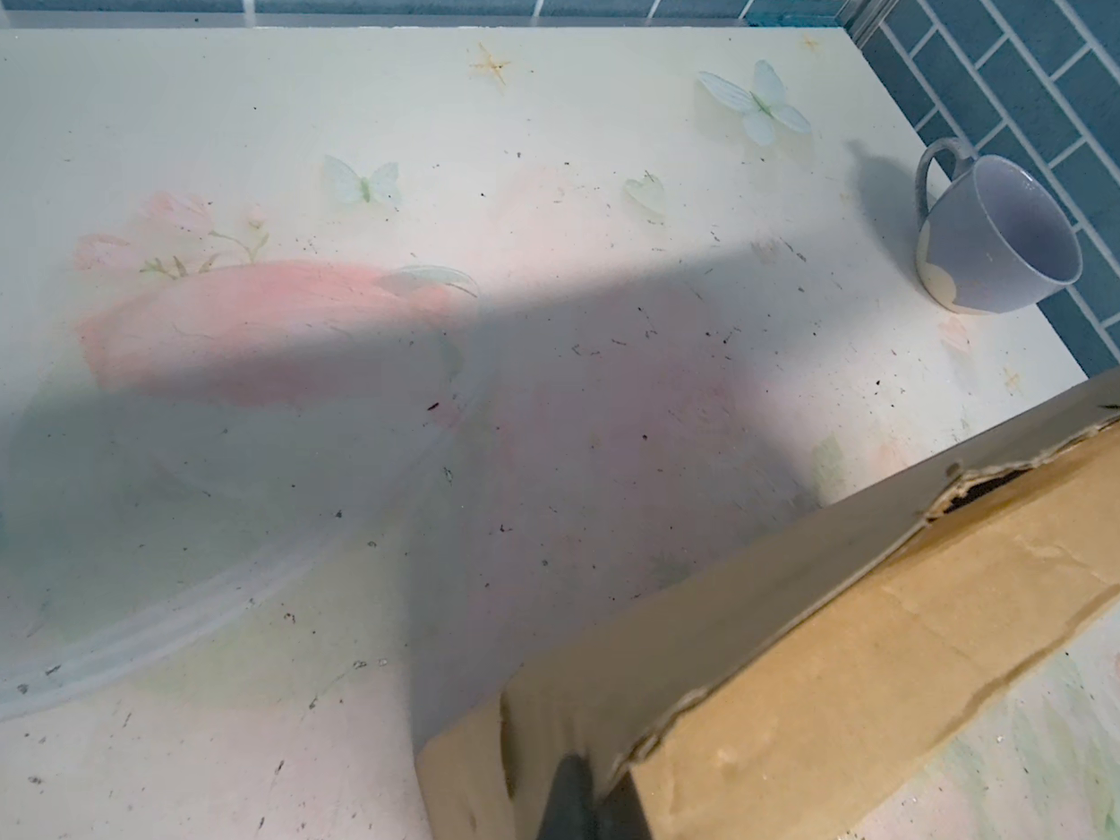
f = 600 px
### In a horizontally flipped, selfie-style version of this photo, is the box seen at (911, 623) on the left or right?
(A) right (B) left
B

### If someone looks at a mirrored copy of this photo, which side, left or right, should they search for the mug seen at (996, 251)?
(A) left (B) right
A

